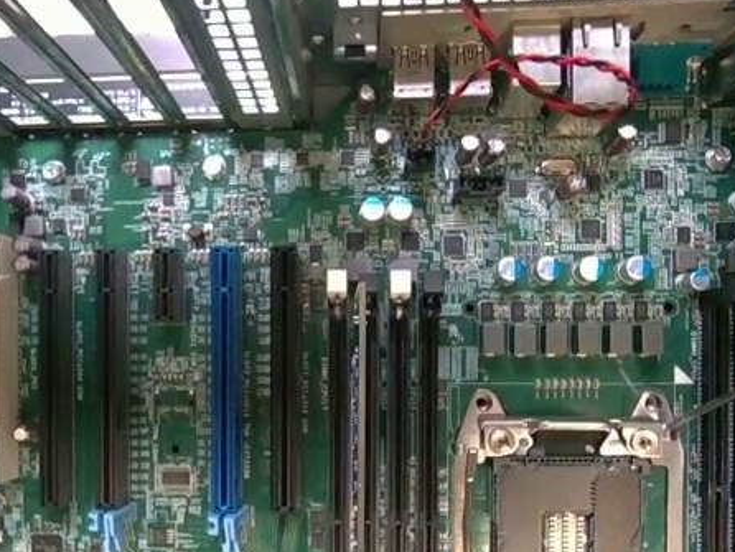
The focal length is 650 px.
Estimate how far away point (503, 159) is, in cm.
22.2
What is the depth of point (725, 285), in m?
0.206
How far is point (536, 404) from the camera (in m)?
0.222
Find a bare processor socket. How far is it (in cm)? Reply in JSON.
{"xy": [569, 534], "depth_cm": 22.0}
